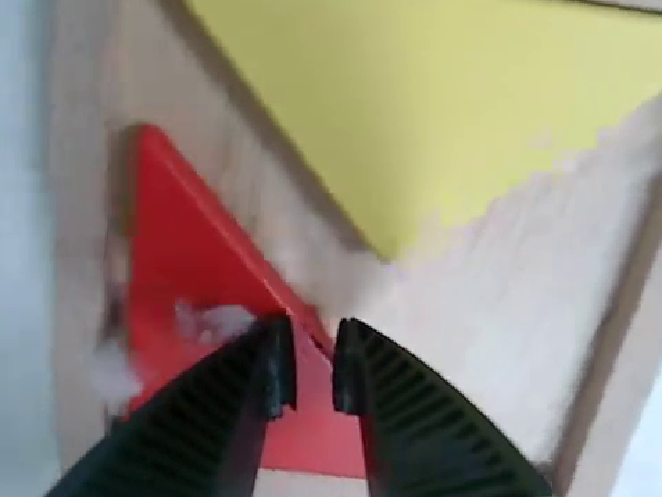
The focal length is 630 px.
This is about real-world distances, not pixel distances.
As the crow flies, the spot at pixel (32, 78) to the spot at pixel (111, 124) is 17 millimetres.
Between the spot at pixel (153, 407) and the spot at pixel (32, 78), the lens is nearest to the spot at pixel (153, 407).
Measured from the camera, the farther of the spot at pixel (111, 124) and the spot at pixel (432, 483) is the spot at pixel (111, 124).
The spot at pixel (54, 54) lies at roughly 122 millimetres from the camera.
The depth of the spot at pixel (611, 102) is 120 millimetres.
